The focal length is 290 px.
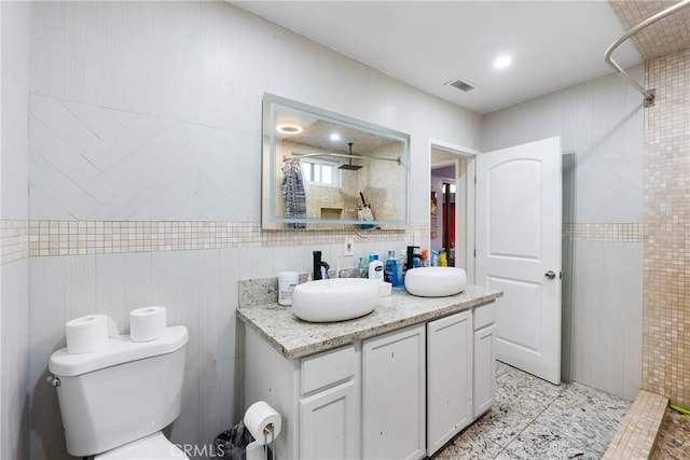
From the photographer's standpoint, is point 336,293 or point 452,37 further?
point 452,37

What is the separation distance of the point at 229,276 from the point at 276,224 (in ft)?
1.16

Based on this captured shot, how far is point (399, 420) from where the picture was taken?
1349 mm

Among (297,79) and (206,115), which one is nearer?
(206,115)

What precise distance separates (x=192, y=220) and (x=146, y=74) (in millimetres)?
641

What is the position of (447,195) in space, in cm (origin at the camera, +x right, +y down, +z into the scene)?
(162, -54, 462)

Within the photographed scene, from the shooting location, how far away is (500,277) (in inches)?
102

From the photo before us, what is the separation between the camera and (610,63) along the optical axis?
5.11 feet

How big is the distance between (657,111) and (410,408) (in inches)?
96.2

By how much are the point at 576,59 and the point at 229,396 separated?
293 centimetres

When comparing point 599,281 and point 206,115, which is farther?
point 599,281

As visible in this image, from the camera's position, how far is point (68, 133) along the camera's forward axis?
1104 mm

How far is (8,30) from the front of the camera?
85cm

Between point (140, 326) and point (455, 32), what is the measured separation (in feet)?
6.97

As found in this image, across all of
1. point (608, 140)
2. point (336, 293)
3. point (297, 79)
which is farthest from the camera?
point (608, 140)

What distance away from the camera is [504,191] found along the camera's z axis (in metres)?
2.57

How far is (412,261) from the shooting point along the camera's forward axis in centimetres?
203

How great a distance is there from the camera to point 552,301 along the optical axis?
225 centimetres

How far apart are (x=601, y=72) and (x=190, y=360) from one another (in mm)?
3174

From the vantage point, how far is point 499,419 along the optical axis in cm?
185

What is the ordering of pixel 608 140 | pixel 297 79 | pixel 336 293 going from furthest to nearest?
pixel 608 140 > pixel 297 79 > pixel 336 293

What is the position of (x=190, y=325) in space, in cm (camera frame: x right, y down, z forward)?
(-71, 44, 135)

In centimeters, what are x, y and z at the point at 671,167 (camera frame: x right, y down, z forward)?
(208, -40, 187)
